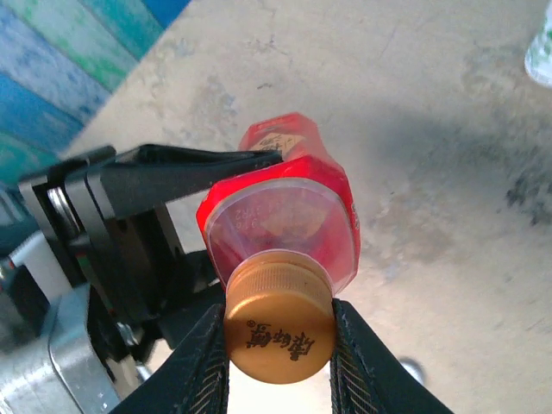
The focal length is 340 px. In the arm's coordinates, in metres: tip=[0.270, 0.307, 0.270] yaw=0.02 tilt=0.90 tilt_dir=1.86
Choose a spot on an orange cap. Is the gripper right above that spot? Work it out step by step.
Orange cap: pixel (279, 318)
Spot straight below the gripper: (281, 320)
Error right in the picture: about 0.004 m
Error up in the picture: about 0.000 m
Picture right, in the arm's axes = (cos(yaw), sin(yaw)) = (cos(0.02), sin(0.02)) = (1.000, 0.020)
Picture up, in the arm's axes = (-sin(yaw), cos(yaw)) = (-0.020, 1.000)
Move = error right * picture right + error up * picture up = 0.004 * (1.000, 0.020) + 0.000 * (-0.020, 1.000) = (0.004, 0.000) m
New position = tip + move = (0.270, 0.307) + (0.004, 0.000) = (0.274, 0.307) m
Distance to move = sqrt(0.004^2 + 0.000^2) = 0.004 m
Lined up (within 0.02 m)? 0.004 < 0.02, so yes
